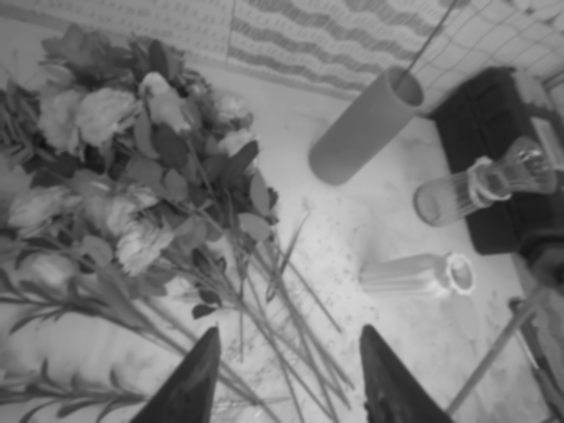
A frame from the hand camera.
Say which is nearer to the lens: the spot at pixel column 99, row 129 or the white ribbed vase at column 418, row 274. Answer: The spot at pixel column 99, row 129.
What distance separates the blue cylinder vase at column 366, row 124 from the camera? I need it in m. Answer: 0.34m.
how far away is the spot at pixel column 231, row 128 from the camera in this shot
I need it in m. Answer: 0.39m.
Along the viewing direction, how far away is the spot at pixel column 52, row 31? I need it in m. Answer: 0.40m.
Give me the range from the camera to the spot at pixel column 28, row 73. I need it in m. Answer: 0.37m.
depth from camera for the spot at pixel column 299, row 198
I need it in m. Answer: 0.46m.
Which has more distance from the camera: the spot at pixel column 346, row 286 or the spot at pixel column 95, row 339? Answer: The spot at pixel column 346, row 286.
